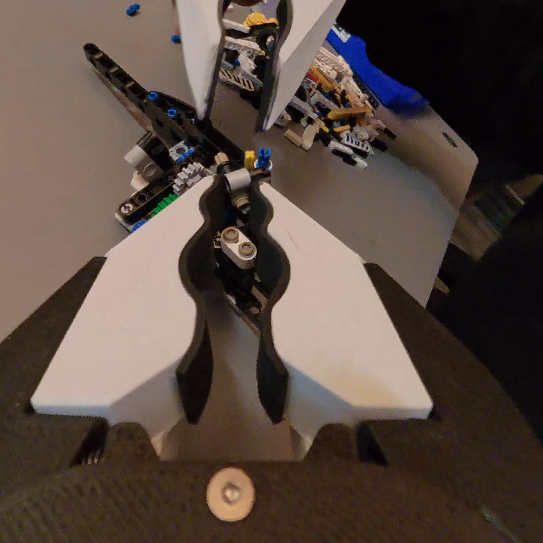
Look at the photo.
The photo places the surface at 457,292 at a depth of 35 cm.
The photo places the surface at 354,292 at a depth of 9 cm.
The photo places the surface at 343,294 at a depth of 9 cm.
